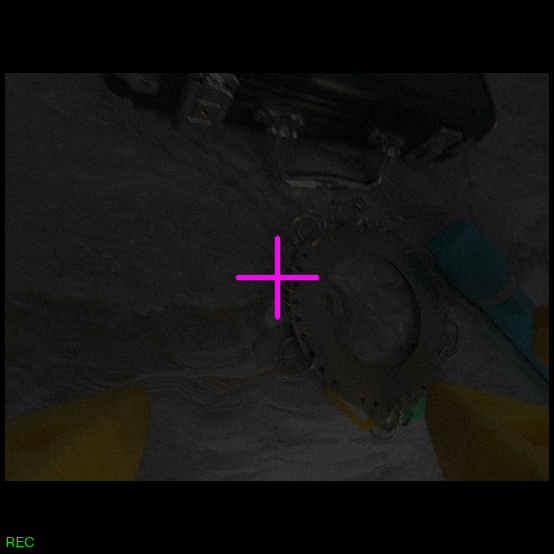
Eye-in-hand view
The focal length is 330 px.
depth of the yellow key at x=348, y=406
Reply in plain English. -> It's 8.5 inches away.
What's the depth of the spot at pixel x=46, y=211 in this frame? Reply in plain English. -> Close to 6.6 inches.
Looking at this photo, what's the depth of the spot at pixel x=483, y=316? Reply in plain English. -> Roughly 12.0 inches from the viewpoint.
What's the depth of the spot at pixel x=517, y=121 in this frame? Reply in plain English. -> It's 17.6 inches away.
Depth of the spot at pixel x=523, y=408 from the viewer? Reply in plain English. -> The depth is 2.9 inches.
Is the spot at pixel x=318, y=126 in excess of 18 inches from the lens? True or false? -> false
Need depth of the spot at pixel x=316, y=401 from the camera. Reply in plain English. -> Depth: 8.2 inches.
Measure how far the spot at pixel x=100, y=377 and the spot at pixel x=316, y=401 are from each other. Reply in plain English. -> Around 4.8 inches.
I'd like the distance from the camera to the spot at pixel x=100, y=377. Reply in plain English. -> The depth is 6.3 inches.
